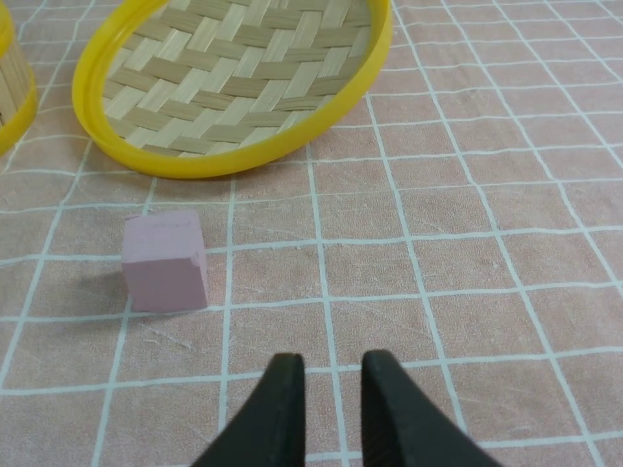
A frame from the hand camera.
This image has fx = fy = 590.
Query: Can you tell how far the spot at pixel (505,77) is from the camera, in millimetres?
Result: ~447 millimetres
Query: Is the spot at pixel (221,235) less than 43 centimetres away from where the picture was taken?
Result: yep
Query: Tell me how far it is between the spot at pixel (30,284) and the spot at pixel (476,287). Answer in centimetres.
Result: ~22.1 centimetres
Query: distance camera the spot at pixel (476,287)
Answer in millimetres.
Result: ~287 millimetres
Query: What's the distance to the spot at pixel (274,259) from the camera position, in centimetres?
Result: ~30.4 centimetres
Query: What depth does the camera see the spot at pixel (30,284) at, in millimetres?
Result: ~295 millimetres
